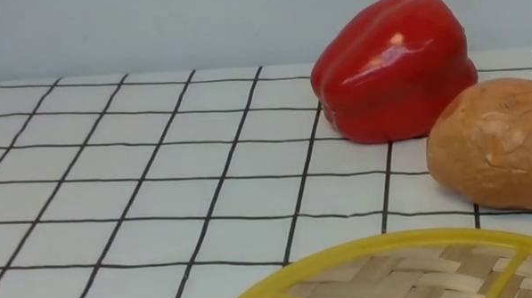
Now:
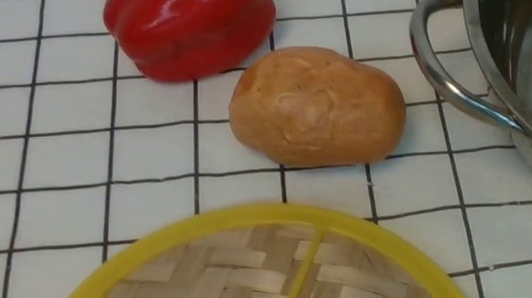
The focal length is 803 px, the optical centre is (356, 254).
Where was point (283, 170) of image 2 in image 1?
[477, 213]
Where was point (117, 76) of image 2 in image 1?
[314, 137]
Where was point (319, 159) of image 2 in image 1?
[523, 191]
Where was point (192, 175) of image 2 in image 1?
[381, 212]
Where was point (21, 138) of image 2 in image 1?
[217, 179]
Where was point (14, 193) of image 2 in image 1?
[203, 219]
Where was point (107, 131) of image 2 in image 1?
[299, 176]
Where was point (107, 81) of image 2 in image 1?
[304, 141]
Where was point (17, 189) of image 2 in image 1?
[206, 216]
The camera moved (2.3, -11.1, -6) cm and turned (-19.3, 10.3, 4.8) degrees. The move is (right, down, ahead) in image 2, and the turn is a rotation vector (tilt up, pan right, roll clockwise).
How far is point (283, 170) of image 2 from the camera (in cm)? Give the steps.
Same point in image 1: (477, 213)
Lens distortion: small
Corrected for the turn = (477, 213) rotated by (19.3, -10.3, -4.8) degrees = (318, -77)
Shift in y = -77 - 170 = -247 px
Pixels from centre = -77 - 254 = -331 px
Depth = (focal length * move down - pixels from centre * move ahead) / shift = (803 * (-11.1) - (-331) * (-6)) / (-247) = (-8913.3 - 1986) / (-247) = -10899.3 / (-247) = 44.1 cm
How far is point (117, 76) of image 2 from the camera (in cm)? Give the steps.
Same point in image 1: (314, 137)
Lens distortion: small
Corrected for the turn = (314, 137) rotated by (19.3, -10.3, -4.8) degrees = (127, -163)
Shift in y = -163 - 76 = -239 px
Pixels from centre = -163 - 254 = -417 px
Depth = (focal length * move down - pixels from centre * move ahead) / shift = (803 * (-11.1) - (-417) * (-6)) / (-239) = (-8913.3 - 2502) / (-239) = -11415.3 / (-239) = 47.8 cm
